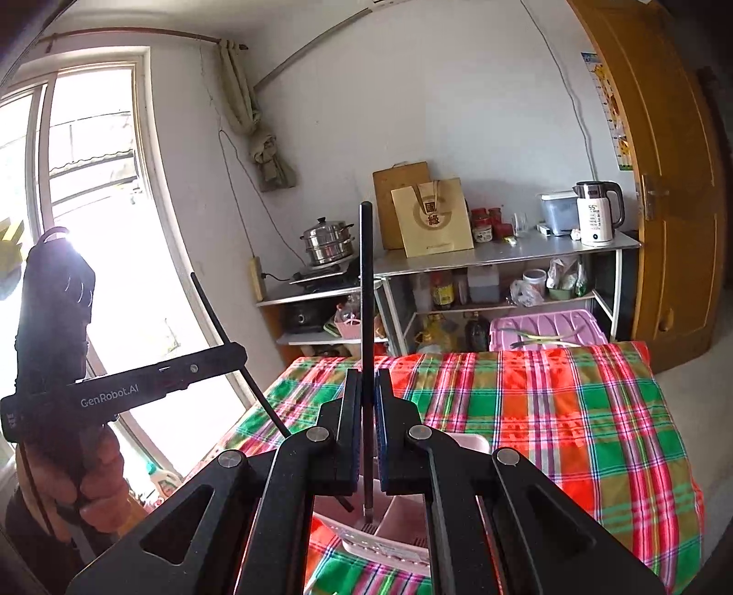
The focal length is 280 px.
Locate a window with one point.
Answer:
(92, 228)

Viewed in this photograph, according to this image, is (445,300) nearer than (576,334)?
No

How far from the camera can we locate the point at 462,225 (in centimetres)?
113.3

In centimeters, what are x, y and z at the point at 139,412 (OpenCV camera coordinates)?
(-104.6, 49.0, 92.6)

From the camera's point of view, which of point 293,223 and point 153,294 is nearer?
point 153,294

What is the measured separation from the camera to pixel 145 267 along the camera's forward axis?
3.918ft

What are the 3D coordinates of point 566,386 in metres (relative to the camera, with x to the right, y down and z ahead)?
(0.322, 0.127, 0.351)

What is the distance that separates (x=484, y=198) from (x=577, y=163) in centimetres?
57.1

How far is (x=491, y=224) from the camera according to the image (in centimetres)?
122.7

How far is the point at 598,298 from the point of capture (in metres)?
1.002

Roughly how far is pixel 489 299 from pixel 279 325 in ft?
3.843

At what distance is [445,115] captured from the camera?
1.146 metres

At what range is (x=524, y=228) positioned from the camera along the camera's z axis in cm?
117.1

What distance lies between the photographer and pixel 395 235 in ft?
4.843

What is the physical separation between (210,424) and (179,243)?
3.321 ft

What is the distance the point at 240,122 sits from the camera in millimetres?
1250

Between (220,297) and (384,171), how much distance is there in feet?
3.513

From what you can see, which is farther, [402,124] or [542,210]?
[402,124]
